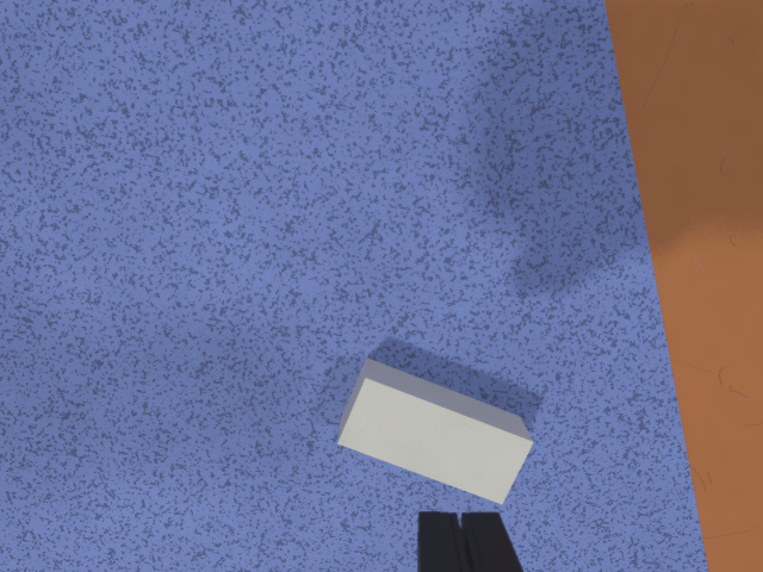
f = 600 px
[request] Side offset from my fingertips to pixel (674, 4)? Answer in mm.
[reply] Maybe 91 mm to the right.
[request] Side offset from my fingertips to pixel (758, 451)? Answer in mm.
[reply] Maybe 148 mm to the right.
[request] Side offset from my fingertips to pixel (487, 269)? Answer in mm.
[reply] Maybe 25 mm to the right.
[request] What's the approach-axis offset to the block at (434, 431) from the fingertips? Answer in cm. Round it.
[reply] 8 cm in the pointing direction.
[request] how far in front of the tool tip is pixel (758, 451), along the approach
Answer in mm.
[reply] Estimated 102 mm.
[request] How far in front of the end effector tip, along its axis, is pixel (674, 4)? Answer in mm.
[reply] 108 mm more.
